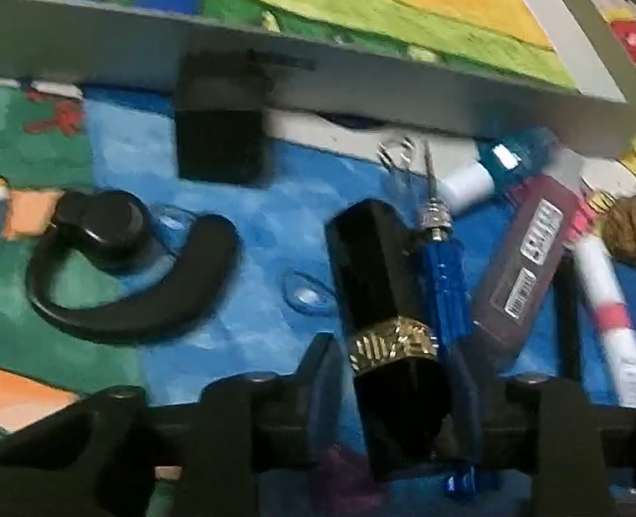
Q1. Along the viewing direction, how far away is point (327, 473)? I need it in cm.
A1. Close to 14.8 centimetres.

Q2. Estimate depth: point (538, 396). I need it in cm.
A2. Looks like 9.4 centimetres.

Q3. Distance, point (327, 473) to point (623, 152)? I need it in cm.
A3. About 21.3 centimetres, straight-line.

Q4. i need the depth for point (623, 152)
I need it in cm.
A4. Approximately 26.9 centimetres.

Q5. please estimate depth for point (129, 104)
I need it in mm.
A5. The depth is 192 millimetres.

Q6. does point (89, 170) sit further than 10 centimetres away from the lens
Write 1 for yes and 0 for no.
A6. 1

